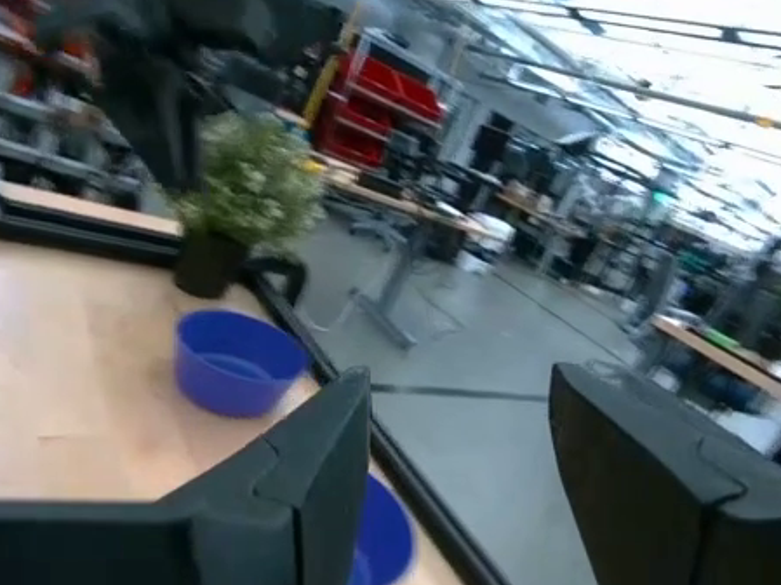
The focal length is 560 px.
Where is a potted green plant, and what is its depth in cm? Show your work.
Location: (249, 209)
Endpoints: (181, 233), (303, 141)
Span in the image = sqrt((303 - 181)^2 + (233 - 141)^2) = 153 px
Physical span: about 17.0 cm
Distance = focal length * physical span / span in the image = 560 * 17.0 / 153 = 62.2 cm
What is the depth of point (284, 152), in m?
0.599
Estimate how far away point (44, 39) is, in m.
0.316
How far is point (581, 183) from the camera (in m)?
5.640
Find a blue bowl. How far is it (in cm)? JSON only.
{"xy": [256, 354], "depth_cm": 54.6}
